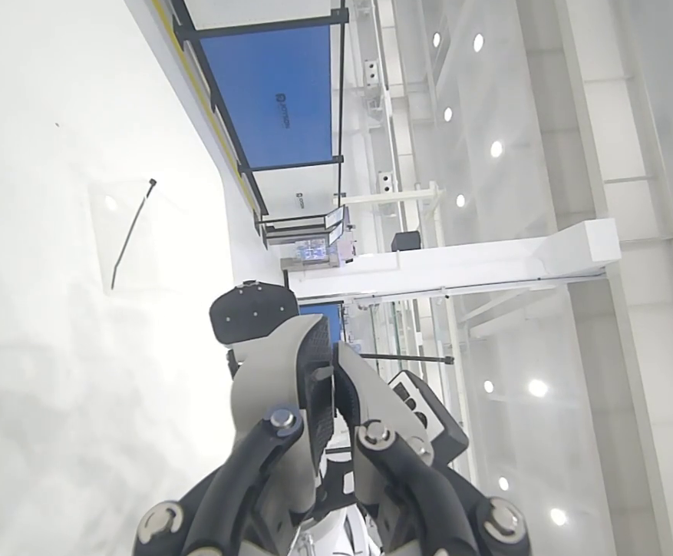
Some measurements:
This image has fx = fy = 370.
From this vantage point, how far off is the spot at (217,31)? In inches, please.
88.9 inches

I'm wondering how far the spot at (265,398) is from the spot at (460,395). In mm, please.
5238 millimetres

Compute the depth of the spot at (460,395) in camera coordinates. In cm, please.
475.2 centimetres

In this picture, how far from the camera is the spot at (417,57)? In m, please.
5.618 metres

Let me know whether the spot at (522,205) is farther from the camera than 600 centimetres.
nope

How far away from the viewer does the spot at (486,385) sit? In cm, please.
445.2 centimetres

